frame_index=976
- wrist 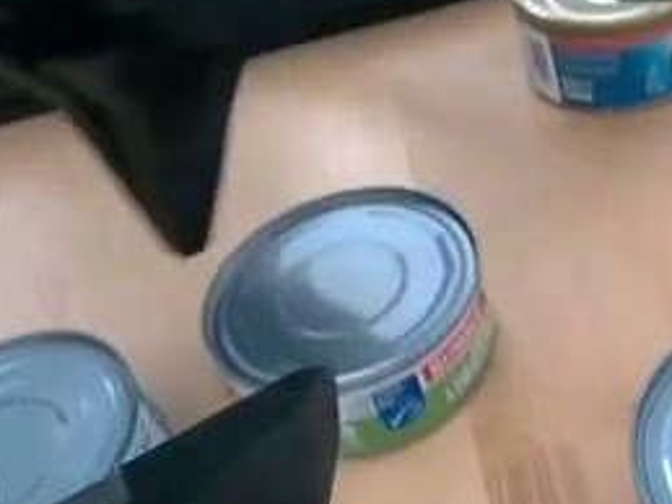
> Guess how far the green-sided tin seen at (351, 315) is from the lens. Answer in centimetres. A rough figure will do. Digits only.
25
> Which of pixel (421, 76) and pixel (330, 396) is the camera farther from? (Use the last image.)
pixel (421, 76)
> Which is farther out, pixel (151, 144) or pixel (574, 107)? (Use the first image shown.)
pixel (574, 107)
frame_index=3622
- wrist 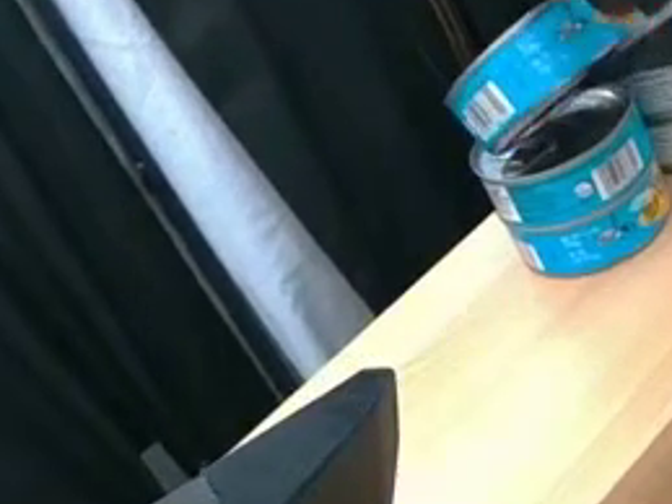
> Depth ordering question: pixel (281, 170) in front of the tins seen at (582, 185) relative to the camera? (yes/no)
No
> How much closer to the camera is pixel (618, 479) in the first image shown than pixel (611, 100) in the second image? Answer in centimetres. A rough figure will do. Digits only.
17
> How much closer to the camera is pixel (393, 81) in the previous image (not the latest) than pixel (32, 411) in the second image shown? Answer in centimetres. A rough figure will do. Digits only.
85
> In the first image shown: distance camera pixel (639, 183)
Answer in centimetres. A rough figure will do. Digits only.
30
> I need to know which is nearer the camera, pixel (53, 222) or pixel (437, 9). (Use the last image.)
pixel (53, 222)
